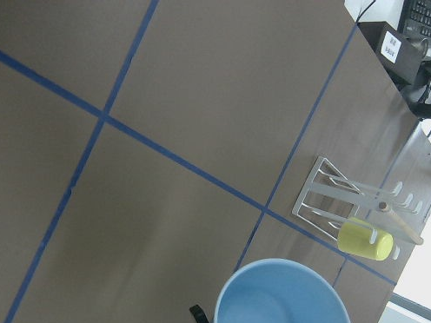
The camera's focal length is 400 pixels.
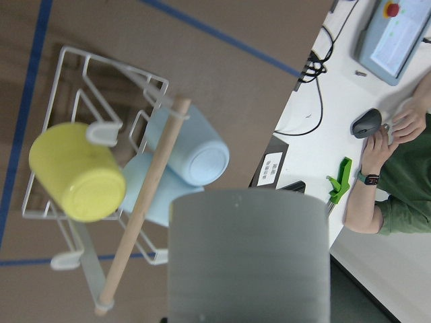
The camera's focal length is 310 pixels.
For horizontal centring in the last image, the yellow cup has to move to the right.
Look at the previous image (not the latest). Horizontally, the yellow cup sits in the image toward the right.
